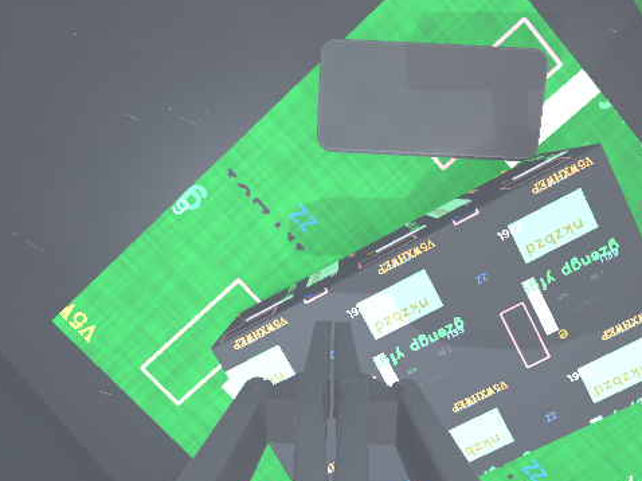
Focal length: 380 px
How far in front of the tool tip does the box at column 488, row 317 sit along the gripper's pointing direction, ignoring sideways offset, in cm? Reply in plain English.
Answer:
Around 6.5 cm to go.
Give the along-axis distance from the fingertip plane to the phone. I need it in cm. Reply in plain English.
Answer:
Roughly 13.8 cm ahead of the tips.
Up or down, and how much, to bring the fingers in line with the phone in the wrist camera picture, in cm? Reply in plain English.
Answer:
10.2 cm up in the wrist view.
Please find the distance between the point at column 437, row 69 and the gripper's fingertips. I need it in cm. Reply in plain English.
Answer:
About 19.9 cm straight-line.
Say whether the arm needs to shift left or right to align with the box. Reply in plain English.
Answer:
The box? right.
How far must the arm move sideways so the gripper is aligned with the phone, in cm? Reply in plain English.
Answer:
Something like 6.5 cm to the right.
